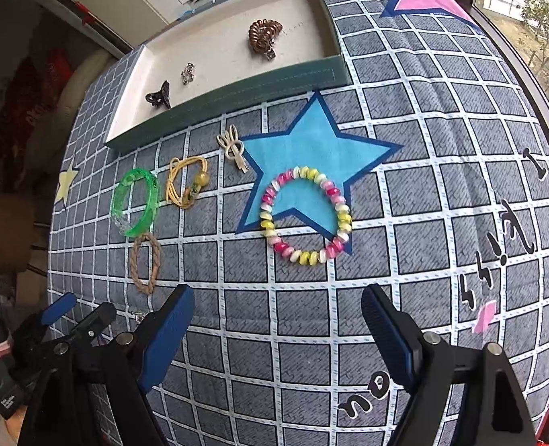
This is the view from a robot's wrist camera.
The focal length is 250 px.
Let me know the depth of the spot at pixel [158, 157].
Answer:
It's 9.6 in away.
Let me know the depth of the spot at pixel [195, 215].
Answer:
It's 8.3 in away.
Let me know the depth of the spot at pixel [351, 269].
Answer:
It's 6.2 in away.
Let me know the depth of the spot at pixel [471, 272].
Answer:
It's 4.9 in away.
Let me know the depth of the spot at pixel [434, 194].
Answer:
It's 5.7 in away.
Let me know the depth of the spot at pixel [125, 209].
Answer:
It's 10.0 in away.
